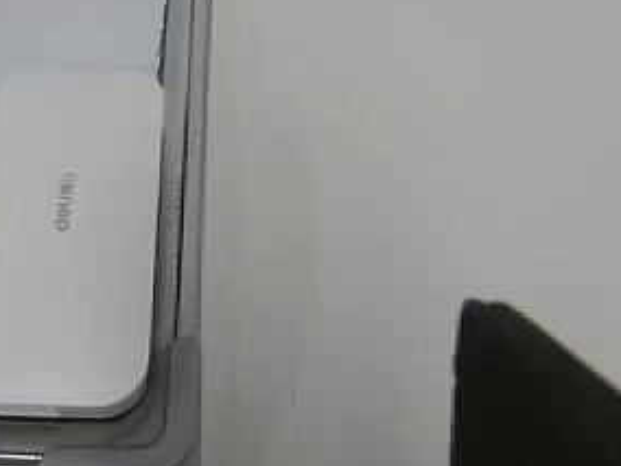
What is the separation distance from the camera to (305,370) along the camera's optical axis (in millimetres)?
358

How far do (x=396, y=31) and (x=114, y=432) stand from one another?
0.21 meters

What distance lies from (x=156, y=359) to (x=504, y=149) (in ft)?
0.52

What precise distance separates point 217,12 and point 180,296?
14.1 centimetres

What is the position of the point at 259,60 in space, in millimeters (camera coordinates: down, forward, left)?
(-70, 430, 20)

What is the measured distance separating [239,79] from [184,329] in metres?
0.12

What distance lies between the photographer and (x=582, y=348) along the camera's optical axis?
0.37 m

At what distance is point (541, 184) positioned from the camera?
0.41m

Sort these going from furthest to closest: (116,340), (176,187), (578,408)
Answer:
(176,187) → (116,340) → (578,408)

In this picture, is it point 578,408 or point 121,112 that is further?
point 121,112

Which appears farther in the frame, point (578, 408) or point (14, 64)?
point (14, 64)

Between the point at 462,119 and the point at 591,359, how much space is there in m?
0.10

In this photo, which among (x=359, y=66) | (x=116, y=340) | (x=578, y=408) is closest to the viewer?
(x=578, y=408)

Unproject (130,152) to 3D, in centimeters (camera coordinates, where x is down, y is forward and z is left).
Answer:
(-2.9, 38.7, 6.6)

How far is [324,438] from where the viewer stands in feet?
1.14

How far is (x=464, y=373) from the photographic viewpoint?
12.1 centimetres

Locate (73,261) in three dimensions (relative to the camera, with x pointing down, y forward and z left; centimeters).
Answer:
(1.0, 35.9, 8.0)

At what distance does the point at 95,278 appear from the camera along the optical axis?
13.98 inches

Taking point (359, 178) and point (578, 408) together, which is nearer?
point (578, 408)

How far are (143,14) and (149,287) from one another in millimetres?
131

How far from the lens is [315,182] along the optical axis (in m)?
0.40

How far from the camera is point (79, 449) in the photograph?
325 mm

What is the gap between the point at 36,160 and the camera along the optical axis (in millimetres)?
384
